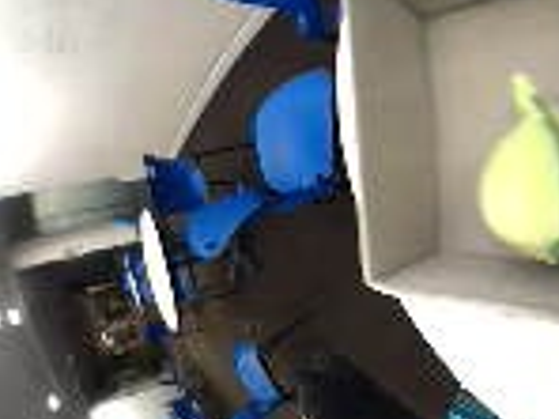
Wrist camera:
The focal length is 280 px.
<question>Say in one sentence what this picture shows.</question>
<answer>A blurry, tilted view of a room shows several blue chairs on a dark floor, with a pale box-like compartment holding a yellow-green object on the right.</answer>
<question>What distance separates the point at [402, 115] from the spot at pixel [466, 341] (m)?</question>
<answer>The distance is about 0.31 m.</answer>
<question>Depth to the point at [402, 115], please. (Unit: m)</question>
<answer>0.28 m.</answer>
<question>Identify whichever of the spot at pixel [137, 247] and the spot at pixel [466, 341] lies farther from the camera.</question>
<answer>The spot at pixel [137, 247], it's more distant.</answer>
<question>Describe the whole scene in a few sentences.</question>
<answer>The image is blurry and appears tilted, with blue chairs and a white tabletop-like shape over a dark brown floor in the middle. On the right, a pale box-like compartment holds a yellow-green rounded object with a narrow top. A large pale surface fills the upper left, and a dark area with small bright spots is at the lower left.</answer>
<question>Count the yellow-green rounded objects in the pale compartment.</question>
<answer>There is one yellow-green rounded object.</answer>
